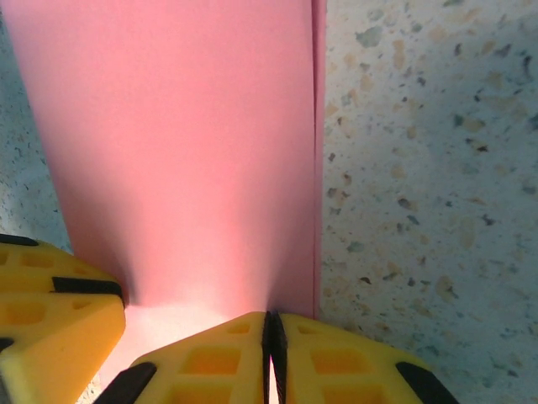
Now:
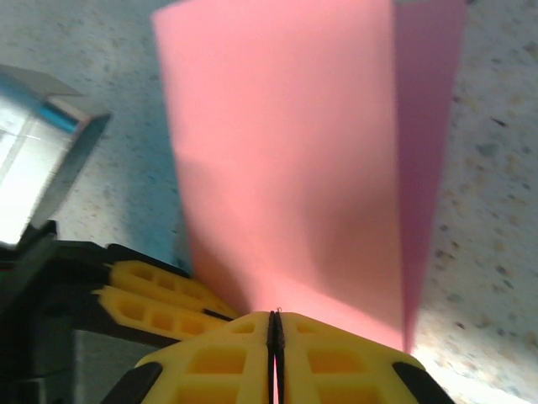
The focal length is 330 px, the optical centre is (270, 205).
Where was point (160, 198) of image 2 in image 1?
[33, 172]
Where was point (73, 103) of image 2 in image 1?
moved
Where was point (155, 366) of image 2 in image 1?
on the gripper
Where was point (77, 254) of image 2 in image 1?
moved
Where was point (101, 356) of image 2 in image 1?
moved
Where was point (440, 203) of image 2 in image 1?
[325, 125]
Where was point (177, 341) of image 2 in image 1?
moved
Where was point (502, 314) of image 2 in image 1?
[411, 260]
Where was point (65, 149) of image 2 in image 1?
out of view
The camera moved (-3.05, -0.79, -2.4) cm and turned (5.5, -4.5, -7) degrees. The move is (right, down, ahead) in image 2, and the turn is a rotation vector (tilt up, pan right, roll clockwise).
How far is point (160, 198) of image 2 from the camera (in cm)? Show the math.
Match in image 1: (33, 172)
Lens distortion: small
Without the rotation = (33, 172) rotated by (-5.5, 4.5, 7) degrees = (75, 179)
Parallax in x = 75 - 160 = -85 px
Pixels from centre = 75 - 270 = -195 px
Depth = (focal length · move right - pixels from centre · move ahead) / parallax = (330 · (-3.05) - (-195) · (-2.4)) / (-85) = (-1006.5 - 468) / (-85) = -1474.5 / (-85) = 17.3 cm
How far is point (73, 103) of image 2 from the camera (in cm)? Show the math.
Match in image 1: it moved, so can't triangulate
Depth ≈ 8.8 cm
